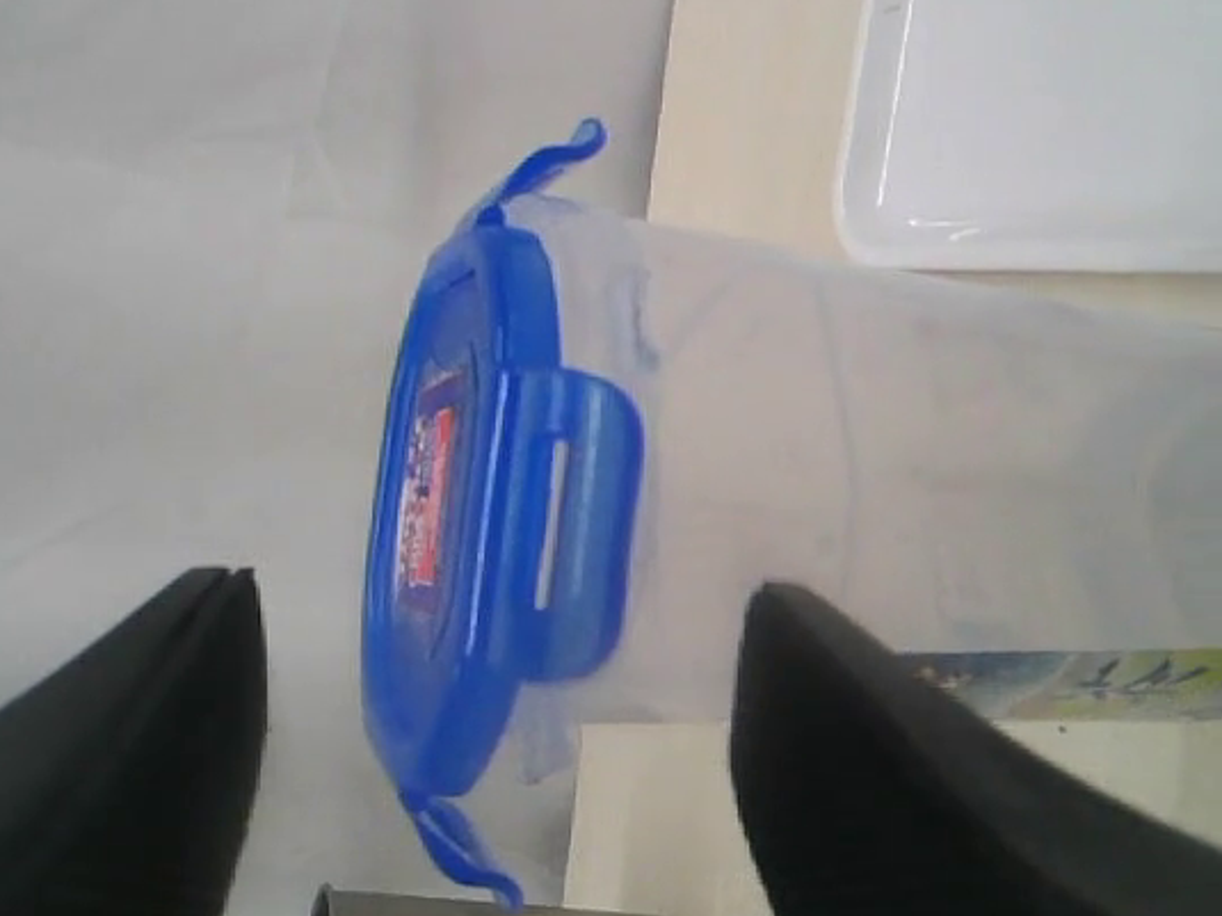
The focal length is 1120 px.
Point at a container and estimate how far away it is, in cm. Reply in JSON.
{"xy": [1008, 508], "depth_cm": 15.5}
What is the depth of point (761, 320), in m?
0.152
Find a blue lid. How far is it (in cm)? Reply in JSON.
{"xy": [512, 451], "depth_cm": 12.4}
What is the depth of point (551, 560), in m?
0.117
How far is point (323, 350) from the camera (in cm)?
57.2
